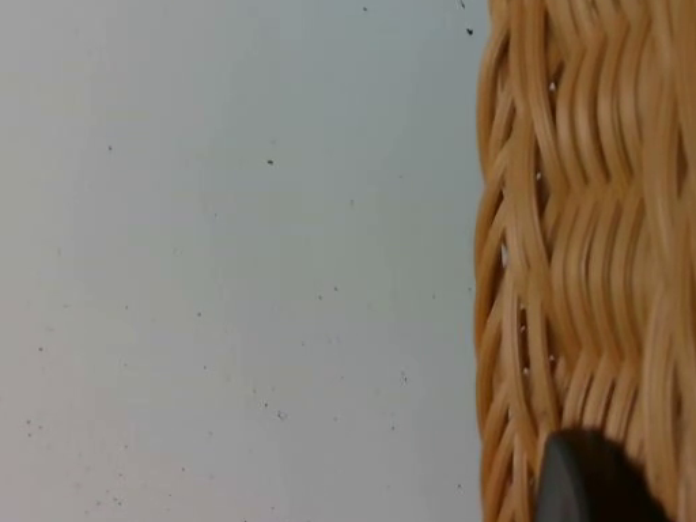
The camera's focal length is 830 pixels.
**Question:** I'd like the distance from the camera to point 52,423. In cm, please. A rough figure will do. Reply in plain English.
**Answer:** From the lens, point 52,423 is about 24 centimetres away.

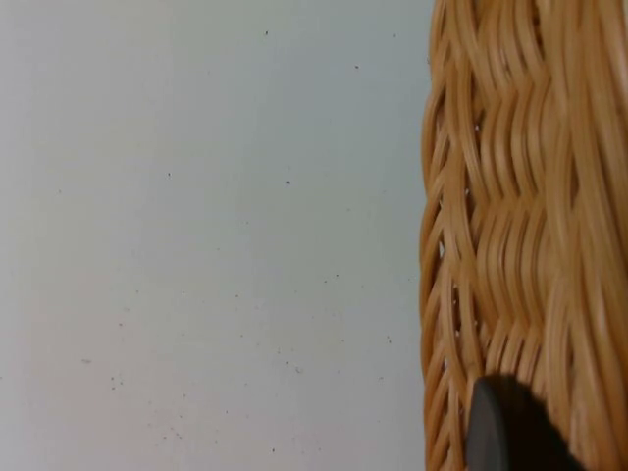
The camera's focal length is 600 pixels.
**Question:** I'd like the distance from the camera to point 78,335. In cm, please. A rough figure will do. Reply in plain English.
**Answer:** From the lens, point 78,335 is about 23 centimetres away.

